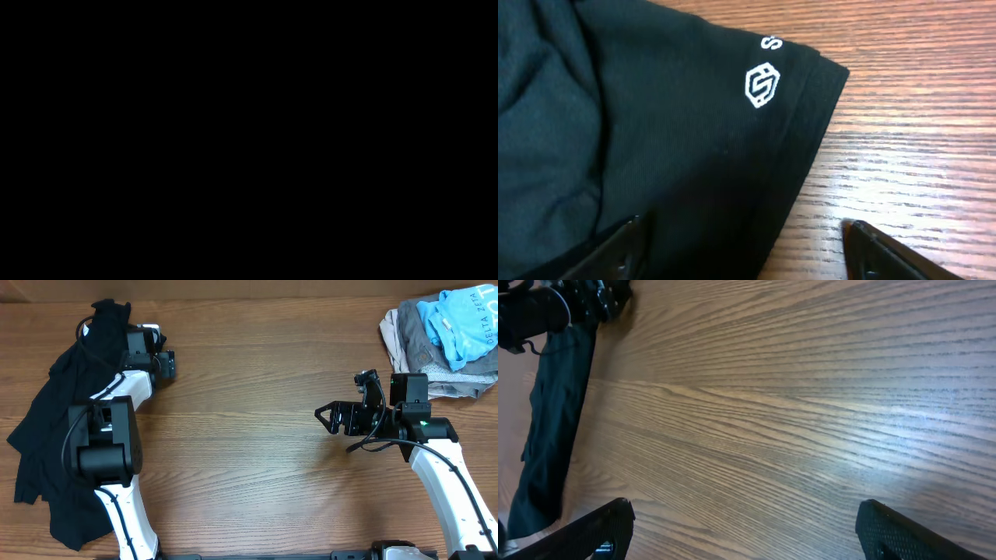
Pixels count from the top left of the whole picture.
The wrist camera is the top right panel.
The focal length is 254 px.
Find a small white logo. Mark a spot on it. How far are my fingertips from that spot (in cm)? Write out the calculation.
Where the fingertips would meet: pixel (745, 230), depth ~ 9.5 cm
Small white logo: pixel (761, 84), depth ~ 11.4 cm
Forward = object depth - fingertip depth = 11.4 - 9.5 = 1.9 cm
Right of the fingertips ~ 0.7 cm
Down from the fingertips ~ -5.9 cm
Total distance = sqrt(forward**2 + right**2 + down**2) = sqrt(1.9**2 + 0.7**2 + (-5.9)**2) = 6.2 cm
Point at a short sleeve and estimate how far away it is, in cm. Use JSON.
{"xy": [732, 133], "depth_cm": 11.1}
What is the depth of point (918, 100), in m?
0.113
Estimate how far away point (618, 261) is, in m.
0.078
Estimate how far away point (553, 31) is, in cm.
11.2
